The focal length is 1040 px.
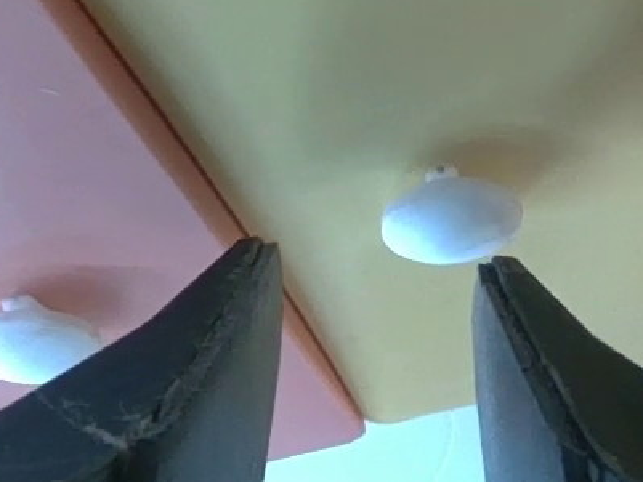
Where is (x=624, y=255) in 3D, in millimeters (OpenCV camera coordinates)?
(54, 2, 182)

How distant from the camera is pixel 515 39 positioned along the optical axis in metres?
0.13

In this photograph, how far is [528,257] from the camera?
176mm

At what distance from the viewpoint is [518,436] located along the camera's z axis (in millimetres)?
102

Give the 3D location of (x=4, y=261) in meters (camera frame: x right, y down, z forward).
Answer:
(-0.047, 0.003, 0.157)

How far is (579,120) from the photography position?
0.14 m

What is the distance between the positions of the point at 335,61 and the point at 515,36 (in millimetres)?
23

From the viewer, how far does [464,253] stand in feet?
0.49

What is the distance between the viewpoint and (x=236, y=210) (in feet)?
0.51

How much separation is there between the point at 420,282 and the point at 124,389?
91 millimetres

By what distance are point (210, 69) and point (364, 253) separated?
5.2 centimetres

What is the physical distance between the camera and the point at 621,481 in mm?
70

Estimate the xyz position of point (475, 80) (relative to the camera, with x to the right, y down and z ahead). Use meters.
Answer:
(0.020, -0.021, 0.133)

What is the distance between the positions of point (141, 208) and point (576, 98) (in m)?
0.06

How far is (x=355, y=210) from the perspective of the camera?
157 mm

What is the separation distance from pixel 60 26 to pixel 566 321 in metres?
0.07

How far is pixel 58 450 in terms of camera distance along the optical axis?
0.08 meters

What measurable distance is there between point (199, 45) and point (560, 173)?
0.203 feet
